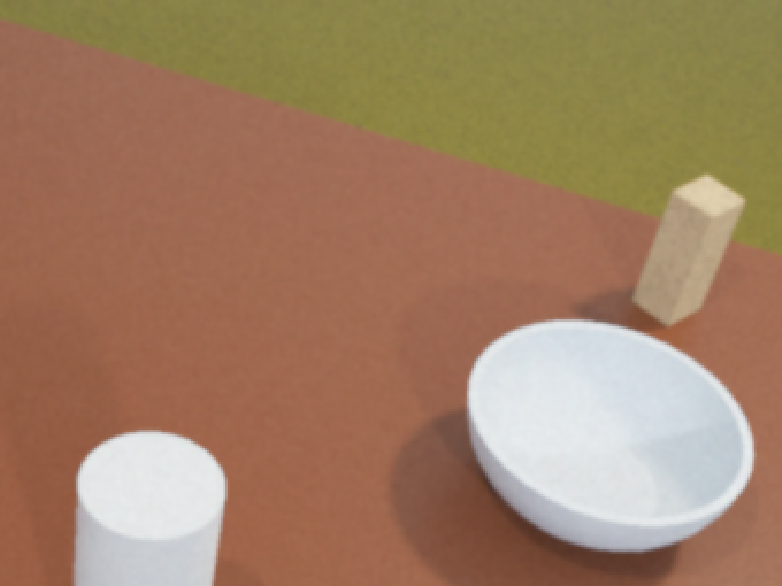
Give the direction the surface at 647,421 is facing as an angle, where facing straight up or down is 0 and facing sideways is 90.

48 degrees

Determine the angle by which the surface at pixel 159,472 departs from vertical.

90 degrees

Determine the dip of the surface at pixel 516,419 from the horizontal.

43 degrees

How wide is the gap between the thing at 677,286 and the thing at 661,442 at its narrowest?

6.1 cm

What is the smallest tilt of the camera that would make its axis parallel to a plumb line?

52 degrees

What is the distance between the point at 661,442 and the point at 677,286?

8.6 cm

